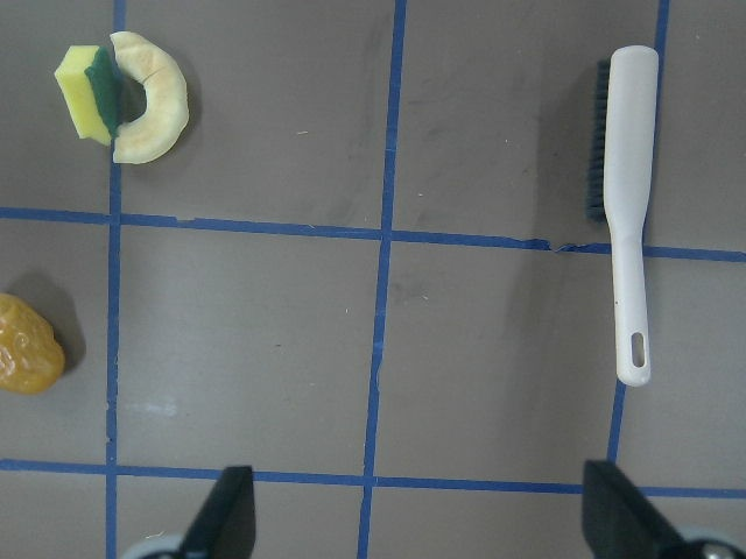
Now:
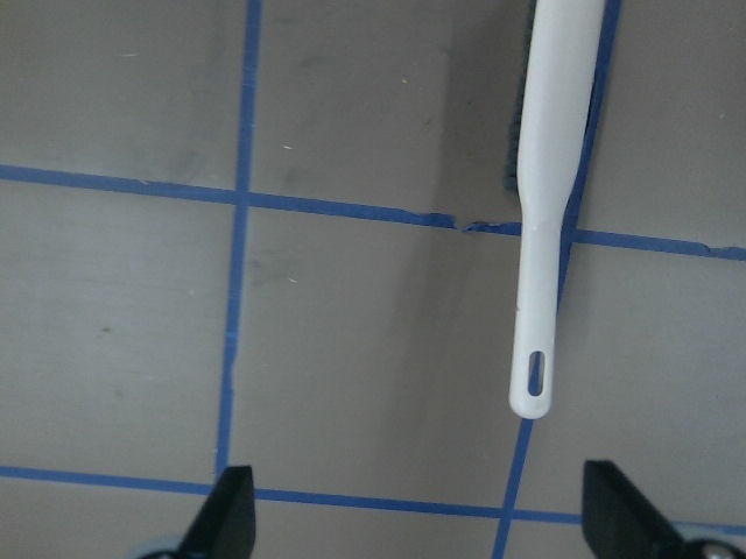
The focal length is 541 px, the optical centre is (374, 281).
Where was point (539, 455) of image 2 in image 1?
[630, 436]
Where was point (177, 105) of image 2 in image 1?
[338, 168]
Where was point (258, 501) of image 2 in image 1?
[397, 489]
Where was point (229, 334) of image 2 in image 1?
[375, 345]
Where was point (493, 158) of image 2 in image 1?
[576, 194]
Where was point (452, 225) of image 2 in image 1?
[548, 247]
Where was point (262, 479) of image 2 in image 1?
[404, 468]
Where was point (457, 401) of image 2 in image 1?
[560, 391]
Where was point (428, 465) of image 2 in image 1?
[539, 449]
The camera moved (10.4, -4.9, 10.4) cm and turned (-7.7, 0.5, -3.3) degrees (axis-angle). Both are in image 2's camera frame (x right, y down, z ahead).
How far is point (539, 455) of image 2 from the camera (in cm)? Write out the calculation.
In image 1: (630, 436)
Lens distortion: small
With the camera's turn undone = (630, 436) rotated by (7.7, -0.5, 3.3) degrees = (610, 373)
Parallax in y = 373 - 455 = -82 px
Pixels from centre = 373 - 281 = 92 px
Depth = (focal length * move down - pixels from centre * move ahead) / parallax = (541 * (-4.9) - 92 * 10.4) / (-82) = (-2650.9 - 956.8) / (-82) = -3607.7 / (-82) = 44.0 cm
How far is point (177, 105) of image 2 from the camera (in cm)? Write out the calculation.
In image 1: (338, 168)
Lens distortion: small
With the camera's turn undone = (338, 168) rotated by (7.7, -0.5, 3.3) degrees = (341, 87)
Parallax in x = 341 - 177 = 164 px
Pixels from centre = 341 - 374 = -33 px
Depth = (focal length * move right - pixels from centre * move ahead) / parallax = (541 * 10.4 - (-33) * 10.4) / 164 = (5626.4 - (-343.2)) / 164 = 5969.6 / 164 = 36.4 cm
